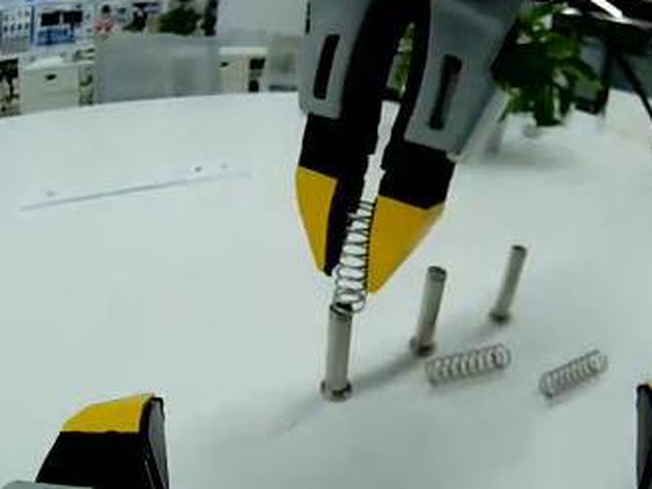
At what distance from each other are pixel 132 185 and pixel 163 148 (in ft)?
0.53

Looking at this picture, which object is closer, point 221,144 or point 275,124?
point 221,144

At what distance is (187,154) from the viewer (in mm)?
585

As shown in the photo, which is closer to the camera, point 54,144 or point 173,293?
point 173,293

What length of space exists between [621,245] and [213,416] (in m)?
0.46

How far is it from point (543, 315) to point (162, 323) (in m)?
0.28

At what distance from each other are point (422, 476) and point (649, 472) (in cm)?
13.3

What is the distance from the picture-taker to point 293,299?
0.31 meters

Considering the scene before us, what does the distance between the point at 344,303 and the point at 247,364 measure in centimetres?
8.4

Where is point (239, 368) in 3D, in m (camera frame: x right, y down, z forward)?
(-0.053, 0.074, 0.241)

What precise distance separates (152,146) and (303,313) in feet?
1.48

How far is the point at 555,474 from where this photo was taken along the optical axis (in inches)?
6.71

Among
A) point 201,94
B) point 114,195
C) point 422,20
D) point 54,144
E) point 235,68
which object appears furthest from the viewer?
point 235,68

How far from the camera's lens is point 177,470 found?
0.17 m

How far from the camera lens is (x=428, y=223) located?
0.515 ft

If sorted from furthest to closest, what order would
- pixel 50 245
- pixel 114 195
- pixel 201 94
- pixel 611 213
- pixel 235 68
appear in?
pixel 235 68 > pixel 201 94 > pixel 611 213 > pixel 114 195 > pixel 50 245

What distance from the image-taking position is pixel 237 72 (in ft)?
8.27

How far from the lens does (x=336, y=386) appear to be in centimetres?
22.1

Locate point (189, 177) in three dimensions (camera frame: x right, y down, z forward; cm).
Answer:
(-17.2, -7.9, 50.5)

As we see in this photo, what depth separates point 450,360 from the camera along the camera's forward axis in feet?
0.79

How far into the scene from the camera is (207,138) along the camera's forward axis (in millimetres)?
664

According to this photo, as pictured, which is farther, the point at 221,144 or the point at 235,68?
the point at 235,68

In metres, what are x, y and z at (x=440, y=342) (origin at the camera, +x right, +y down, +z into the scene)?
(0.074, 0.067, 0.269)
